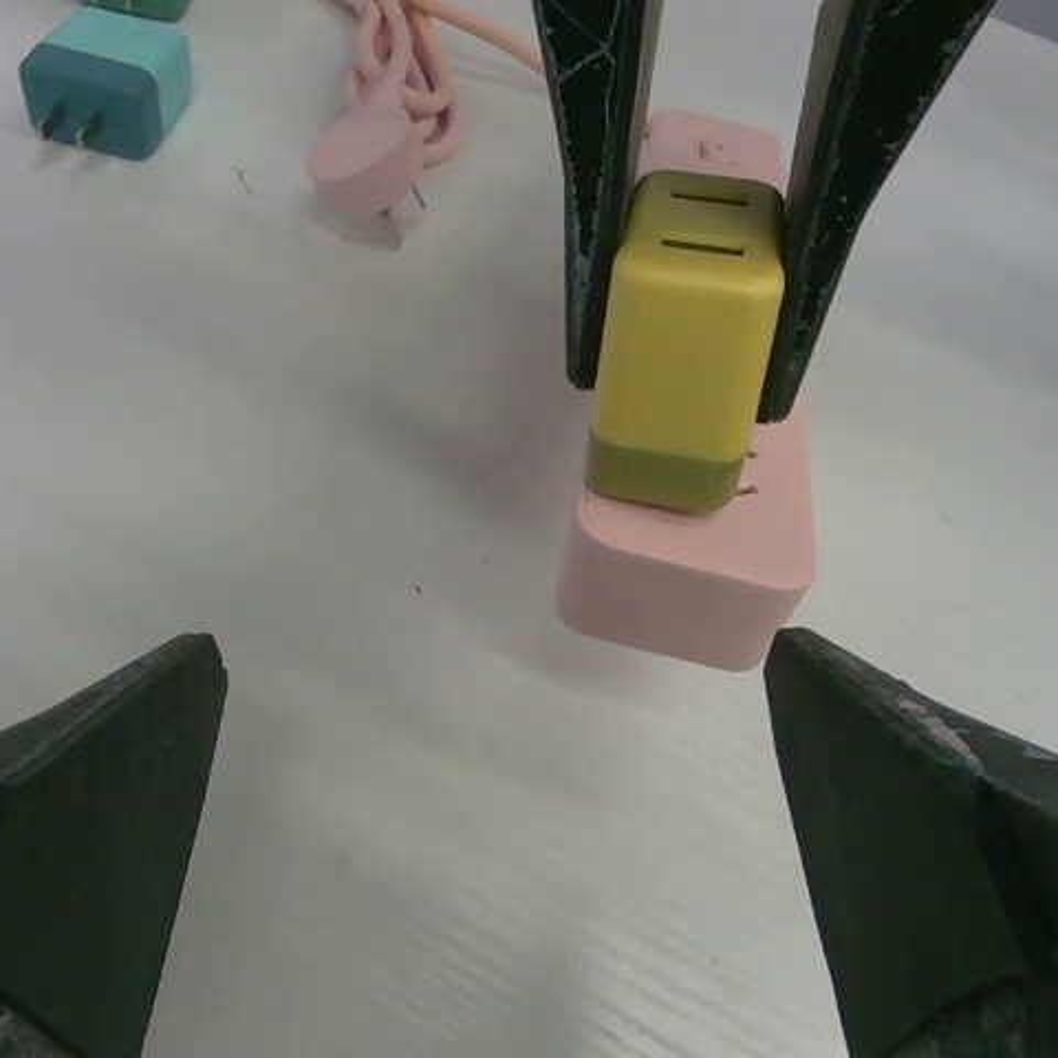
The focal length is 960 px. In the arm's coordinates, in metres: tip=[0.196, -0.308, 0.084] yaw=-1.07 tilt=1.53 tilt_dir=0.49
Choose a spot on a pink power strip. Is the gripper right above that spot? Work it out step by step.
Pink power strip: pixel (684, 585)
Going straight down, the gripper lands at: (455, 824)
Gap right in the image ≈ 0.034 m
Gap up in the image ≈ 0.018 m
Image right, in the arm's axes = (cos(yaw), sin(yaw)) = (cos(-1.07), sin(-1.07)) = (0.480, -0.877)
Image up, in the arm's axes = (-sin(yaw), cos(yaw)) = (0.877, 0.480)
Move = gap right · image right + gap up · image up = 0.034 · (0.480, -0.877) + 0.018 · (0.877, 0.480) = (0.032, -0.021) m
New position = tip + move = (0.196, -0.308) + (0.032, -0.021) = (0.228, -0.329) m
Length of the move = √(0.032² + (-0.021)²) = 0.038 m
Lined up (within 0.02 m)? 0.038 ≥ 0.02, so no
